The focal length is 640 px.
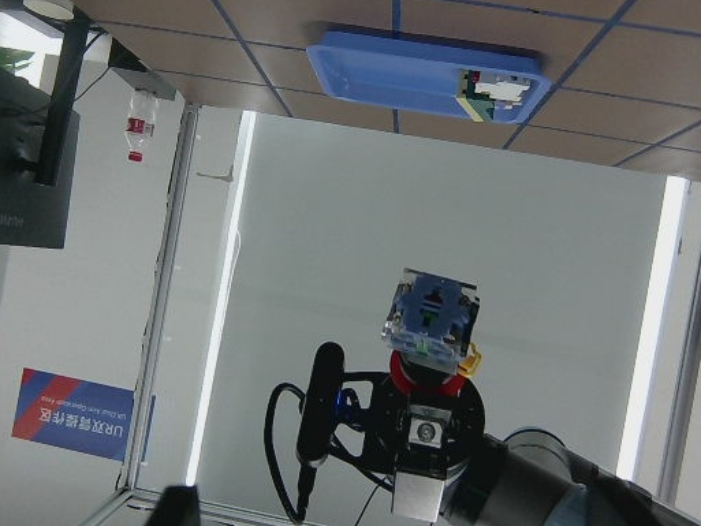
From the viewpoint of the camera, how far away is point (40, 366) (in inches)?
104.34

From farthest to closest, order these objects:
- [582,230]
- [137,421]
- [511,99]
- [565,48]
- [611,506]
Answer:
[582,230], [137,421], [511,99], [565,48], [611,506]

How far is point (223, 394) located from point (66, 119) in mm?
1637

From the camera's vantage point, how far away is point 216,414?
103.01 inches

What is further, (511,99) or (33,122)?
(33,122)

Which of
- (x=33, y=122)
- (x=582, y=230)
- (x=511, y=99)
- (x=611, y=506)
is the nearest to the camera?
(x=611, y=506)

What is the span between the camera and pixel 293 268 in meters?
2.595

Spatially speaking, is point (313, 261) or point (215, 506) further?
point (313, 261)

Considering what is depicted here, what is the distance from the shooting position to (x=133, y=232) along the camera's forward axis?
262.0cm

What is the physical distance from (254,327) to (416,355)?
236.9cm

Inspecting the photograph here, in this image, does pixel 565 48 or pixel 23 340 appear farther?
pixel 23 340

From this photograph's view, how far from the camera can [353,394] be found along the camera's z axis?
0.465m

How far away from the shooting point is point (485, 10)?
721mm

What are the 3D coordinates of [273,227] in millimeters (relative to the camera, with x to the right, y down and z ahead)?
(-314, -146, 2602)

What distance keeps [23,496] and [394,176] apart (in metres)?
2.052

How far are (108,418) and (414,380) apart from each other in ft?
8.275

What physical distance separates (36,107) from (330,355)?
1.033m

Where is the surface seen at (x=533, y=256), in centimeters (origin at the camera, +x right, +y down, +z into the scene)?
(72.3, -2.7, 252.0)

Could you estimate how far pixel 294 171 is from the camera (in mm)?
2593

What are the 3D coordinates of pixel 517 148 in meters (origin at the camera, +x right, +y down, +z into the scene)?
(0.357, -0.246, 1.368)

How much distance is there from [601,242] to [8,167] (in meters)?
2.095

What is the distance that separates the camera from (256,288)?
2.608 m

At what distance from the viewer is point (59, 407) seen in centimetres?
264.3
